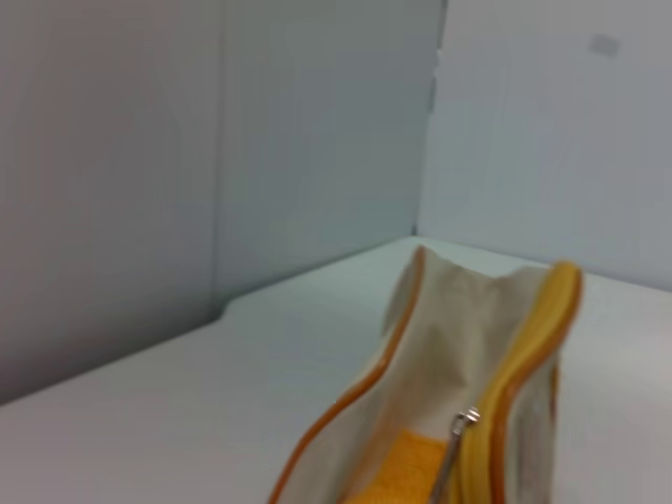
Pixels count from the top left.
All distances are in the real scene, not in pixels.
Between the spot at 420,32 and the spot at 422,177, what's the distance? Roughly is fine.
Looks like 7 inches.
how far apart the spot at 255,90 and the spot at 606,204
Roughly is fine.
It's about 18 inches.
Estimate the real-world distance between the spot at 55,212 and the spot at 33,243. Roughly is fine.
It's about 1 inch.
Tell me the distance from the viewpoint to the spot at 255,90. Roughly is fine.
22 inches from the camera.
Tell me the distance from the viewpoint to the spot at 422,177. Roughly is fine.
34 inches from the camera.
distance camera the spot at 71,255
Roughly is fine.
Depth: 17 inches.
From the camera's point of view, is the spot at 420,32 or the spot at 33,243 farther away?
The spot at 420,32 is further away.
